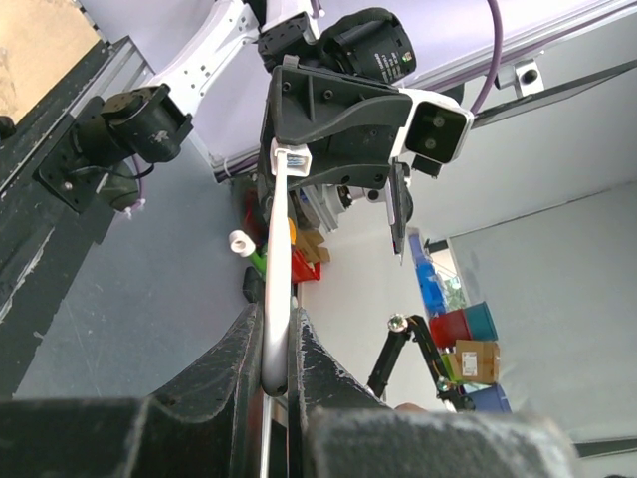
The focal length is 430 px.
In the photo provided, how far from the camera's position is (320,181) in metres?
0.28

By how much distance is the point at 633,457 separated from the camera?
235.3 cm

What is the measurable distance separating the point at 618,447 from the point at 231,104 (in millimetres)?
2781

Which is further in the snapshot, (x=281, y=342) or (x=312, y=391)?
(x=281, y=342)

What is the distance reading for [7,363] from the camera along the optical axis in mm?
382

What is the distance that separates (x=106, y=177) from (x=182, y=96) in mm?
162

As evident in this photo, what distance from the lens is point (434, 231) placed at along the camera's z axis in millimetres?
3441

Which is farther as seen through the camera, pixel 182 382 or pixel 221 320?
pixel 221 320

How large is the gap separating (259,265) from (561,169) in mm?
2834

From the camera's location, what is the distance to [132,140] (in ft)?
1.65

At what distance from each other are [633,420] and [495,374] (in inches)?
30.09

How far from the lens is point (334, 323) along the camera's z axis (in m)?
3.03

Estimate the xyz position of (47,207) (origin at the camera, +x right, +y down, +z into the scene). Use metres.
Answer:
(-0.313, -0.036, 0.479)

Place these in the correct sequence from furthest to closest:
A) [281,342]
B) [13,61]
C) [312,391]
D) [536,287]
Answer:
1. [536,287]
2. [13,61]
3. [281,342]
4. [312,391]

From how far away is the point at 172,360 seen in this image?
599mm

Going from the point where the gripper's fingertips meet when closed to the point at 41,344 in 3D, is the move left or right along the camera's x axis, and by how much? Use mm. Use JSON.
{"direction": "left", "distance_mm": 268}

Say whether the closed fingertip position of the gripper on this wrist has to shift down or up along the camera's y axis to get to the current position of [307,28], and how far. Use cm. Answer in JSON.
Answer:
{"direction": "up", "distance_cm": 23.0}

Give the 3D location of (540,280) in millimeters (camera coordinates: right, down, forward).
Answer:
(1546, 289, 3041)

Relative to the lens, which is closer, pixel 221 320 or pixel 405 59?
pixel 405 59

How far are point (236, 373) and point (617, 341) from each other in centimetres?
321.8

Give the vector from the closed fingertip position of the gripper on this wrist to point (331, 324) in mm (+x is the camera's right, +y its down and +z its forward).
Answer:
(104, 576, 2891)

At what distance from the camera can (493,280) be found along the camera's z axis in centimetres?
316.3

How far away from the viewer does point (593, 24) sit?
0.72 metres

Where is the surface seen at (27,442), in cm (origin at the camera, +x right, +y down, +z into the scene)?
(-2.1, 1.5, 3.0)

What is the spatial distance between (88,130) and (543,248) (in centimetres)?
327.2

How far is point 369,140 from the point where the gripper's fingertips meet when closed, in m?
0.20

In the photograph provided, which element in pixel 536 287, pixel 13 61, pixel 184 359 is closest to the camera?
pixel 13 61
